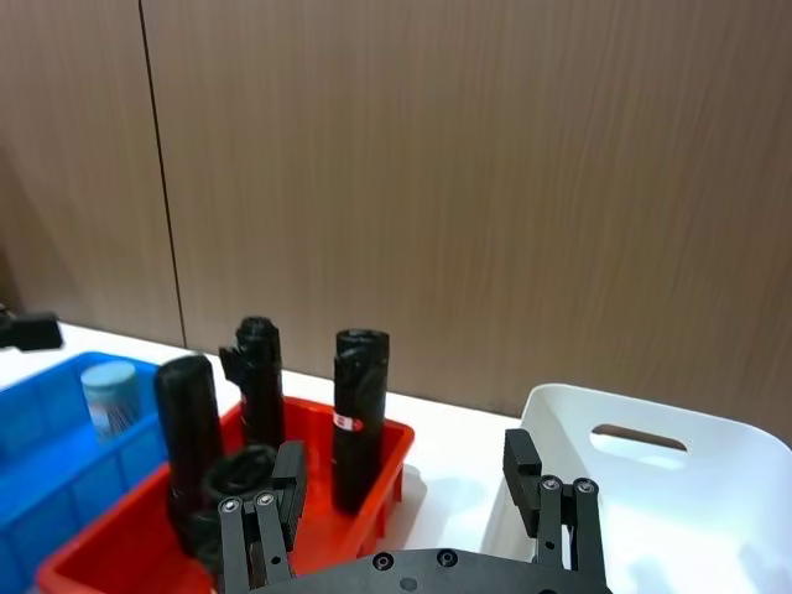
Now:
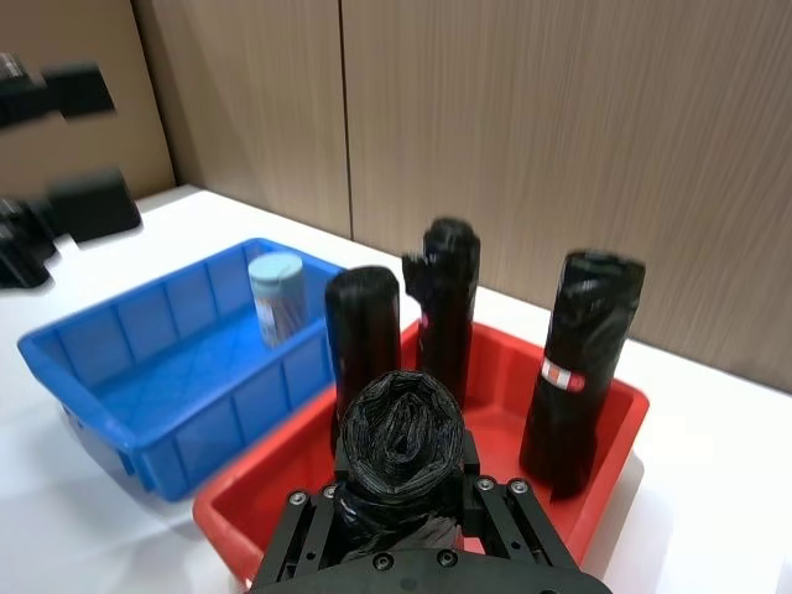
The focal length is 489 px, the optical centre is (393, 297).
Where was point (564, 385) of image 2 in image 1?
[350, 428]
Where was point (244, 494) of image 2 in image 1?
[86, 562]
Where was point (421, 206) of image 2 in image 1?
[244, 311]
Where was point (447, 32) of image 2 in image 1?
[250, 178]
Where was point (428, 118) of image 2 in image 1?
[243, 241]
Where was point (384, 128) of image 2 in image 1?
[206, 250]
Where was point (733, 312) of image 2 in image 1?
[479, 365]
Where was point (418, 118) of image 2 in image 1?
[234, 241]
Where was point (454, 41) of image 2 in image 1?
[256, 185]
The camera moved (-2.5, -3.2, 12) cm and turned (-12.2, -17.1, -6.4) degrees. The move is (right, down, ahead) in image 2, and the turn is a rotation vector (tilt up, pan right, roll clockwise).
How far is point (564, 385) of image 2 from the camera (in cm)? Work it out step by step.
Match in image 1: (350, 428)
Lens distortion: small
Without the rotation = (350, 428) rotated by (12.2, 17.1, 6.4) degrees = (488, 324)
Disparity in x = 488 - 564 = -76 px
Pixels from centre = 488 - 393 = 95 px
Depth = (focal length · move right - pixels from centre · move ahead) / disparity = (489 · (-2.5) - 95 · 12) / (-76) = (-1222.5 - 1140) / (-76) = -2362.5 / (-76) = 31.1 cm
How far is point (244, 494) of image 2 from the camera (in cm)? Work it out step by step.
Match in image 1: (86, 562)
Lens distortion: small
Without the rotation = (86, 562) rotated by (12.2, 17.1, 6.4) degrees = (260, 395)
Disparity in y = 395 - 494 = -99 px
Pixels from centre = 395 - 297 = 98 px
Depth = (focal length · move down - pixels from centre · move ahead) / disparity = (489 · (-3.2) - 98 · 12) / (-99) = (-1564.8 - 1176) / (-99) = -2740.8 / (-99) = 27.7 cm
